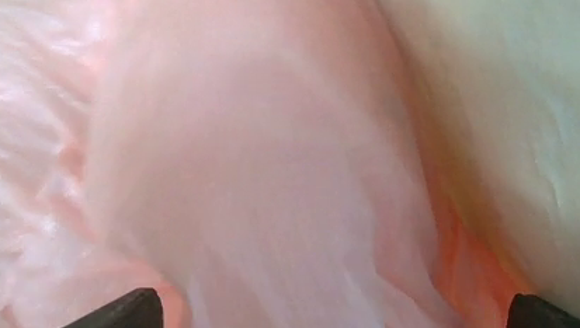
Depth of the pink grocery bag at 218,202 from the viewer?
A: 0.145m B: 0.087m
A
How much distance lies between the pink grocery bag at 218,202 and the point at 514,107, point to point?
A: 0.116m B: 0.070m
B
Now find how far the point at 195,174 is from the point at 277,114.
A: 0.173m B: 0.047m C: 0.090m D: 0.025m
D
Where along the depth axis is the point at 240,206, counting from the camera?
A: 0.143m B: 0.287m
A
